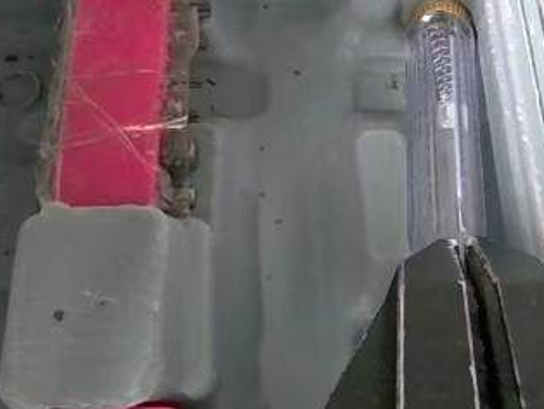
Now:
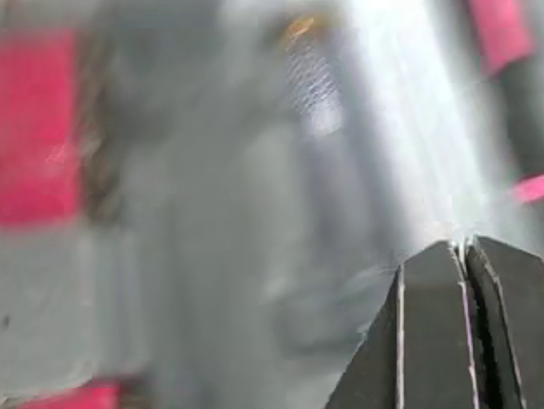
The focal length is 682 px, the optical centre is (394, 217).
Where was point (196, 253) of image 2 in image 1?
[277, 260]
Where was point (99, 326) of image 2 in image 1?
[164, 338]
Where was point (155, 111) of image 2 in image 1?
[249, 86]
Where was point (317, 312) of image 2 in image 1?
hidden
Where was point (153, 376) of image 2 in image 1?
[214, 399]
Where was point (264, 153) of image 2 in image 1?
[366, 155]
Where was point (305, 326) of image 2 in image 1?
hidden
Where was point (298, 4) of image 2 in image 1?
out of view
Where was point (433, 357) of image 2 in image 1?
on the gripper
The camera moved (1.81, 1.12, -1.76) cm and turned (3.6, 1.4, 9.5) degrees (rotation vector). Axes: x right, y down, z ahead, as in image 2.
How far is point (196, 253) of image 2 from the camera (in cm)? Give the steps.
Match in image 1: (277, 260)
Lens distortion: small
With the camera's turn undone = (277, 260) rotated by (-3.6, -1.4, -9.5) degrees = (271, 324)
Parallax in x = 271 − 196 = 75 px
Pixels from centre = 271 − 394 = -123 px
Depth = (focal length × move right − pixels from centre × move ahead) ÷ parallax = (682 × 1.81 − (-123) × (-1.76)) ÷ 75 = (1234.42 − 216.48) ÷ 75 = 1017.94 ÷ 75 = 13.6 cm
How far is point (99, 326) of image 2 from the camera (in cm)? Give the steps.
Match in image 1: (164, 338)
Lens distortion: small
With the camera's turn undone = (164, 338) rotated by (-3.6, -1.4, -9.5) degrees = (169, 423)
Parallax in y = 423 − 326 = 97 px
Pixels from centre = 423 − 217 = 206 px
Depth = (focal length × move down − pixels from centre × move ahead) ÷ parallax = (682 × 1.12 − 206 × (-1.76)) ÷ 97 = (763.84 − (-362.56)) ÷ 97 = 1126.4 ÷ 97 = 11.6 cm
